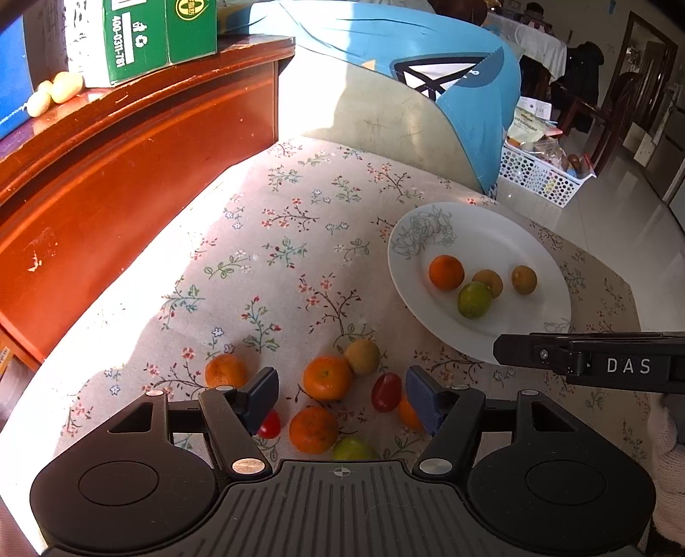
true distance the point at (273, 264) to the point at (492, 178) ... 31.5 cm
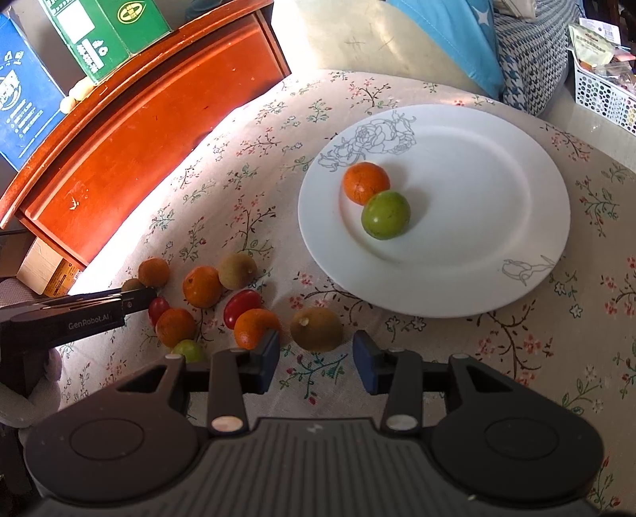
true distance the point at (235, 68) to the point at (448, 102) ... 30.3 cm
